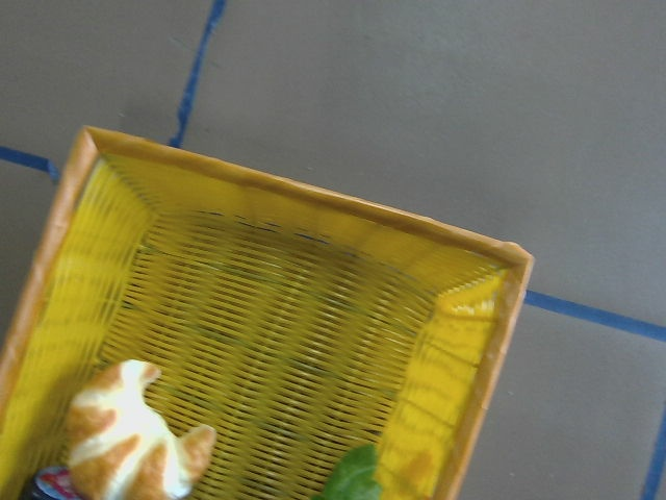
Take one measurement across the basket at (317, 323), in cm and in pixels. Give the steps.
Physical span ~ 28.0 cm
Edges: (20, 303), (478, 432)
Span in pixels = sqrt((478 - 20)**2 + (432 - 303)**2) = 476 px
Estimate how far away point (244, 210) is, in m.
0.328
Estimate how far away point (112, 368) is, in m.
0.315
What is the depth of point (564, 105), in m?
0.354
